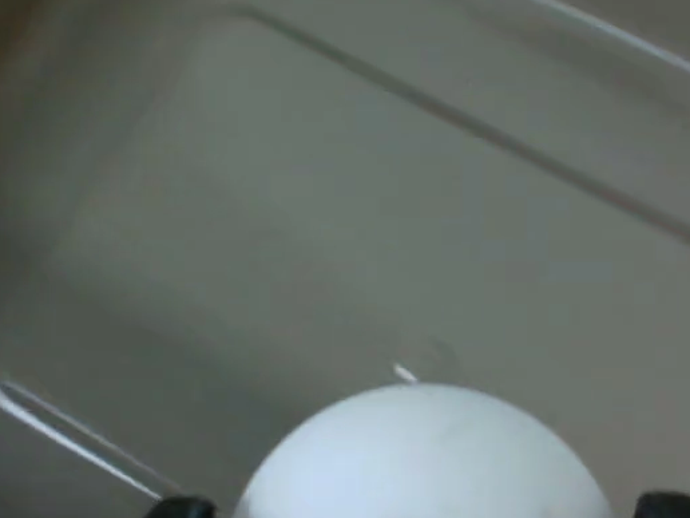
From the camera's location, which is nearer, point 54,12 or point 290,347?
point 290,347

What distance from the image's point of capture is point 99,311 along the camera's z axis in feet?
0.87

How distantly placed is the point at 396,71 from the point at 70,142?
76 mm

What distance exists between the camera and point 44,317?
26.6cm

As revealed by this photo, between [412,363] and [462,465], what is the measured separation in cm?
14.0

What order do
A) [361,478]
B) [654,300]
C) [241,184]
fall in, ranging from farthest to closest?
[241,184] → [654,300] → [361,478]

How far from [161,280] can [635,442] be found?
4.15 inches

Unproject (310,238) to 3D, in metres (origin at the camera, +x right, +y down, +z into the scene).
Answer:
(-0.007, -0.004, 0.260)

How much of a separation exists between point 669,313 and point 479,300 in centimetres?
3.8

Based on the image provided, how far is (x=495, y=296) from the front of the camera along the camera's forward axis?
24.9 cm

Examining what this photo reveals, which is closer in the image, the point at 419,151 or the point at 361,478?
the point at 361,478

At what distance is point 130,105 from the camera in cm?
27.7

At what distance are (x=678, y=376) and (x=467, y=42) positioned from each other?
86 mm

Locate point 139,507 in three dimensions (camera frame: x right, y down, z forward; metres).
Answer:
(-0.042, 0.051, 0.250)

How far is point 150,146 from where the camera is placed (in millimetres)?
273

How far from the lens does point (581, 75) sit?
0.26 m

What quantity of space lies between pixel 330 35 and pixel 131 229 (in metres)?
0.06

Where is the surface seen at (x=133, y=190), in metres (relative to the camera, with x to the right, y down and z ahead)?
(-0.047, -0.015, 0.271)

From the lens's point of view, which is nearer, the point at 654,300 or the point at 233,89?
the point at 654,300

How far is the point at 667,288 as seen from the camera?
9.56 inches

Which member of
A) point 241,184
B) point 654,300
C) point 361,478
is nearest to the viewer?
point 361,478

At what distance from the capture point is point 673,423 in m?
0.23

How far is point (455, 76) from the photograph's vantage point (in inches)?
10.40
